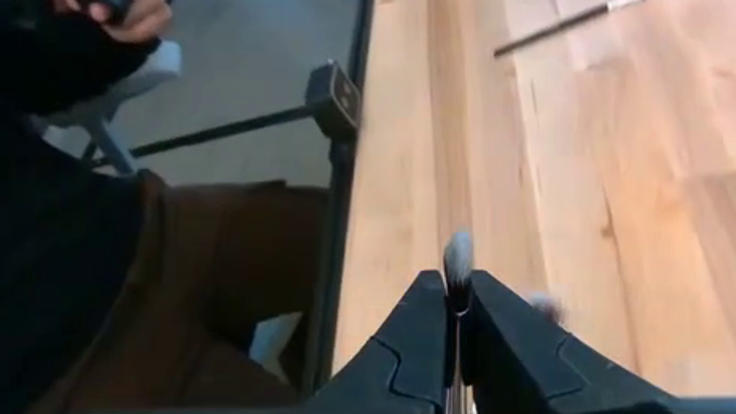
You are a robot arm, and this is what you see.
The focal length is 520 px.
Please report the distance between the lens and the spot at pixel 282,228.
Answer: 64.9 centimetres.
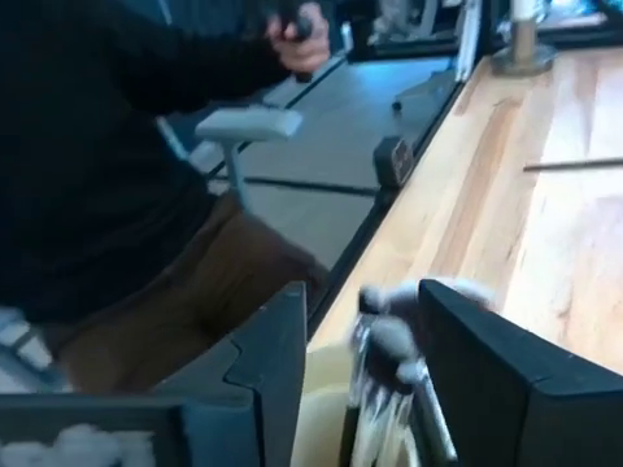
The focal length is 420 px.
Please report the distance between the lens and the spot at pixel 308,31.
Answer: 53.9 centimetres.
